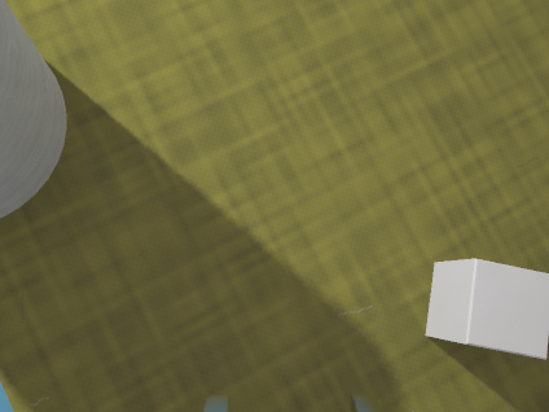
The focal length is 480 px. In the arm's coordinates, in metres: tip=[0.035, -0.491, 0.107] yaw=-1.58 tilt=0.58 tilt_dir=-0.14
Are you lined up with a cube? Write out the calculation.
Cube: at (491, 306)
Spot straight below the gripper: (238, 339)
Gap right in the picture ≈ 0.089 m
Gap up in the picture ≈ 0.014 m
Picture right, in the arm's axes = (cos(yaw), sin(yaw)) = (cos(-1.58), sin(-1.58)) = (-0.009, -1.000)
Picture up, in the arm's axes = (-sin(yaw), cos(yaw)) = (1.000, -0.009)
Move = gap right × picture right + gap up × picture up = 0.089 × (-0.009, -1.000) + 0.014 × (1.000, -0.009) = (0.013, -0.089) m
New position = tip + move = (0.035, -0.491) + (0.013, -0.089) = (0.048, -0.580) m
Distance to move = √(0.013² + (-0.089)²) = 0.090 m
Lined up (within 0.02 m)? 0.090 ≥ 0.02, so no
